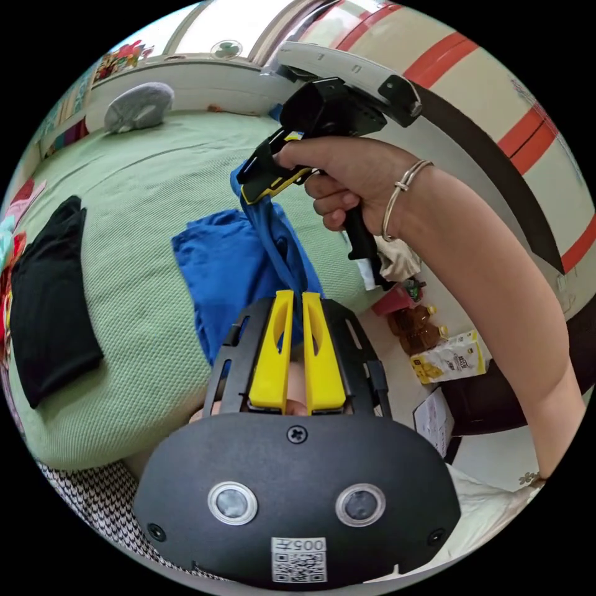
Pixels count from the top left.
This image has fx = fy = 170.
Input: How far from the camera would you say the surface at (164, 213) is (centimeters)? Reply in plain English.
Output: The surface at (164, 213) sits 32.8 cm from the camera.
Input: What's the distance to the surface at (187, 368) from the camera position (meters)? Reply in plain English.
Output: The surface at (187, 368) has a depth from the camera of 0.256 m.
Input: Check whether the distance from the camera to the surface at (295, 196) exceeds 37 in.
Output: No.
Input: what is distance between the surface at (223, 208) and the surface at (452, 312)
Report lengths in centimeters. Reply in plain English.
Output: Between the surface at (223, 208) and the surface at (452, 312), the distance is 158.2 cm.
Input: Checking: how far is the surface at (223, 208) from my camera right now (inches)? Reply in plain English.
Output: The surface at (223, 208) is at a depth of 16.1 in.
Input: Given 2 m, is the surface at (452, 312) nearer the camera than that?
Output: Yes.
